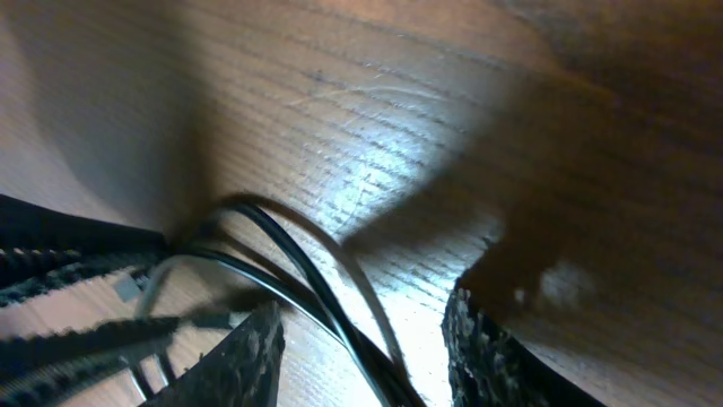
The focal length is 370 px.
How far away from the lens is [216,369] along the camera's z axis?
0.203ft

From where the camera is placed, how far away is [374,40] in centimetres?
8.2

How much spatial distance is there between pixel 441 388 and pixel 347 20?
10.1 centimetres

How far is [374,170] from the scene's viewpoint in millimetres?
92

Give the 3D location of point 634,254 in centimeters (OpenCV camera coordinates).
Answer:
(5.5, 1.1, 7.2)

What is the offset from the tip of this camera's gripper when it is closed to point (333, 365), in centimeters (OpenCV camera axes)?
(-0.8, 2.1, 2.9)

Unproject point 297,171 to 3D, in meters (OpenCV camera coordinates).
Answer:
(-0.017, -0.009, 0.103)

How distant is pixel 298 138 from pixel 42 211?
9.2 cm

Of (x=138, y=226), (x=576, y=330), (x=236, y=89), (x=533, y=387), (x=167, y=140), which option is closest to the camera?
(x=533, y=387)

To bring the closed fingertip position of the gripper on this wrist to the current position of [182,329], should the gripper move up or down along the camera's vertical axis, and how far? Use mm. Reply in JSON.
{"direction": "down", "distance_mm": 22}

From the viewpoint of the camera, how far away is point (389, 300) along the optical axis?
104 mm

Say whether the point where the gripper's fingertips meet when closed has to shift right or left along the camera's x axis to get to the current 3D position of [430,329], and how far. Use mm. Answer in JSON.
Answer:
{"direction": "right", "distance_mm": 20}

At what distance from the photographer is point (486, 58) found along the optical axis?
73 millimetres

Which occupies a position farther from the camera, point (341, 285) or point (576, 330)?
point (341, 285)

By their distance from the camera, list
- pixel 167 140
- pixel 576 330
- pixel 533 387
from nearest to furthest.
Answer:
pixel 533 387 < pixel 576 330 < pixel 167 140

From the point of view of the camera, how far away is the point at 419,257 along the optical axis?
94 mm

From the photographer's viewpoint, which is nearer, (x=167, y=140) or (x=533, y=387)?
(x=533, y=387)

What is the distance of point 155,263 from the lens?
0.473ft

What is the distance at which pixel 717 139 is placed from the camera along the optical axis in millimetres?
61

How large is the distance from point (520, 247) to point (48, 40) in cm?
18.0

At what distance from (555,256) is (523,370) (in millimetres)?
28

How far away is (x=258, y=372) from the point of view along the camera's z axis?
7.2 centimetres

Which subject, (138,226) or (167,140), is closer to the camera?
(167,140)

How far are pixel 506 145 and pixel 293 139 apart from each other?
2.16 inches

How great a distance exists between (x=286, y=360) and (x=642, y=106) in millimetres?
129

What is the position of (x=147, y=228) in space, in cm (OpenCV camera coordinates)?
(-8.6, 1.1, 14.9)

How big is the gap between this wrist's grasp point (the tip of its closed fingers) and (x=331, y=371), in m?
0.039
